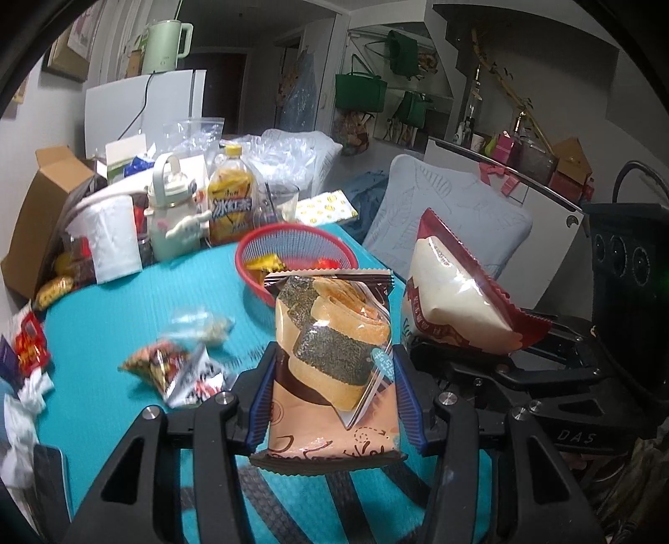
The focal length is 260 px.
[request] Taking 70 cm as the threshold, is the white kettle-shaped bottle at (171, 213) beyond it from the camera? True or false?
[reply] false
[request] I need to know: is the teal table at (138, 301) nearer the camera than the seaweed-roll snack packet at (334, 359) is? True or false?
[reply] false
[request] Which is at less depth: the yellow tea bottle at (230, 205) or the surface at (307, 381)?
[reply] surface at (307, 381)
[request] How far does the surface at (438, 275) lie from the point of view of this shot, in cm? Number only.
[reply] 10.6
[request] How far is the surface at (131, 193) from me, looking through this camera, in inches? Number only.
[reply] 13.1
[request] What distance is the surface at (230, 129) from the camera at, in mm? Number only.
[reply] 3072
